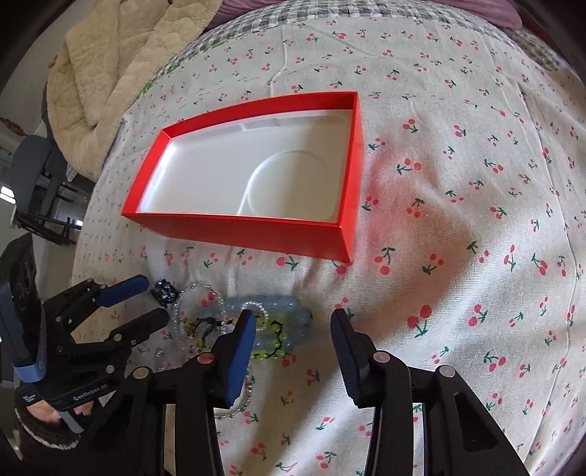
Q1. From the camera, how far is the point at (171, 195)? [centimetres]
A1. Looks like 16 cm.

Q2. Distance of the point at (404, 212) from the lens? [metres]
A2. 0.13 m from the camera.

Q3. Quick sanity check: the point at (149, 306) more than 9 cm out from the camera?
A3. Yes.

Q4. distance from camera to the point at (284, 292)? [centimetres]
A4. 15 cm.

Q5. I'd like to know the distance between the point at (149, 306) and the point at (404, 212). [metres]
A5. That's roughly 0.23 m.

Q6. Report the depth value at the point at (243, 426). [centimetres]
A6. Around 13 cm.

